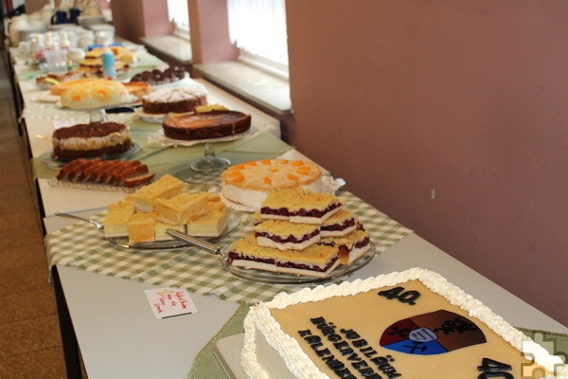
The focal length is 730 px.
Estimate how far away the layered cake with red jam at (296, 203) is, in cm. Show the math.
Edges: (263, 201), (338, 210)
True size ≈ 14.6 cm
Size in pixels = √((338 - 263)² + (210 - 201)²) = 76 px
Depth = focal length × true size / size in pixels = 730 × 14.6 / 76 = 140.2 cm
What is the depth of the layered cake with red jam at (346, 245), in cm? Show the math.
Edges: (321, 243), (367, 232)
True size ≈ 9.2 cm
Size in pixels = √((367 - 321)² + (243 - 232)²) = 47 px
Depth = focal length × true size / size in pixels = 730 × 9.2 / 47 = 142.9 cm
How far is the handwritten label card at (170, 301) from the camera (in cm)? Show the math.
Edges: (149, 305), (191, 298)
True size ≈ 8.0 cm
Size in pixels = √((191 - 149)² + (305 - 298)²) = 43 px
Depth = focal length × true size / size in pixels = 730 × 8.0 / 43 = 135.8 cm
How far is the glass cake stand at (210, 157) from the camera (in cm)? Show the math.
Edges: (205, 143), (229, 166)
True size ≈ 10.1 cm
Size in pixels = √((229 - 205)² + (166 - 143)²) = 33 px
Depth = focal length × true size / size in pixels = 730 × 10.1 / 33 = 223.4 cm
